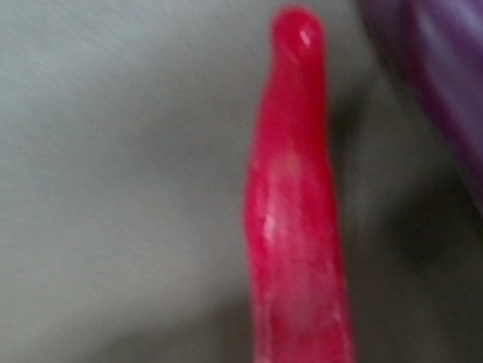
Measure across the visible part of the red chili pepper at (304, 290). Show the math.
Actual size ≈ 2.3 cm
Edges: (253, 296), (344, 286)
Apparent size = sqrt((344 - 253)^2 + (296 - 286)^2) = 92 px
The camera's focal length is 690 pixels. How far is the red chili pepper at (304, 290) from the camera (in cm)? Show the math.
Distance = focal length * actual size / apparent size = 690 * 2.3 / 92 = 17.2 cm
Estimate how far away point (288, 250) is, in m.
0.16
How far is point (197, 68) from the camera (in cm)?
17.7
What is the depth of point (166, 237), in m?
0.18
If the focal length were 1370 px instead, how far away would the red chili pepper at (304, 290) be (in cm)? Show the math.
Distance = focal length * actual size / apparent size = 1370 * 2.3 / 92 = 34.2 cm
